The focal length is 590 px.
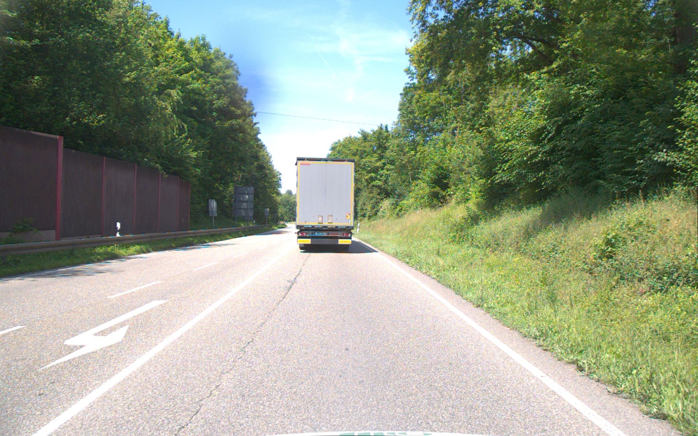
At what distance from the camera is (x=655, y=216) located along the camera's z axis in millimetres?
10834

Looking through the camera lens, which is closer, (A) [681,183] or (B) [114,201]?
(A) [681,183]

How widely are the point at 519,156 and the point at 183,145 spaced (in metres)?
27.0

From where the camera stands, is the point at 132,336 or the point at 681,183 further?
the point at 681,183

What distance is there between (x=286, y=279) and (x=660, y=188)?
8.90 meters

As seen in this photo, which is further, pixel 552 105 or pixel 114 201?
pixel 114 201

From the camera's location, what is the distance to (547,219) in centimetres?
1641

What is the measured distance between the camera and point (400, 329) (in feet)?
26.4

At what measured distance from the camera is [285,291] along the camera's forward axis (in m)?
11.8

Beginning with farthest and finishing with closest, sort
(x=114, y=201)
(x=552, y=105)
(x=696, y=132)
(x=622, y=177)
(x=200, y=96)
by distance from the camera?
(x=200, y=96) → (x=114, y=201) → (x=552, y=105) → (x=622, y=177) → (x=696, y=132)

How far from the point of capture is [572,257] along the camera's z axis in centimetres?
1283

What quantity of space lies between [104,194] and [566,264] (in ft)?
72.1

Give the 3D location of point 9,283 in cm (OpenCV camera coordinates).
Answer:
(-808, 155, 1375)

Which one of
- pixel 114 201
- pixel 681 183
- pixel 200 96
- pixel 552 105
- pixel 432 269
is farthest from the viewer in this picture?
pixel 200 96

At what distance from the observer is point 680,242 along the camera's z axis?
8959mm

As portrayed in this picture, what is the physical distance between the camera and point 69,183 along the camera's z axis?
23.9m

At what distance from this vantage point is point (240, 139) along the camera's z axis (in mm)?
55060

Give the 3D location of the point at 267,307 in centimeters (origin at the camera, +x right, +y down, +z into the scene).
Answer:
(-147, 149, 986)

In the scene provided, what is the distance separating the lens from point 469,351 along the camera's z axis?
6757 mm

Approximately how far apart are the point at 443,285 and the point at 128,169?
2209cm

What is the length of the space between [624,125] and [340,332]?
1025 cm

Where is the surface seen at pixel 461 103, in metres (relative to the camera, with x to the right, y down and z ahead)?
(10.00, -9.91, 54.86)

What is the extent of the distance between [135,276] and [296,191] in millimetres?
10206
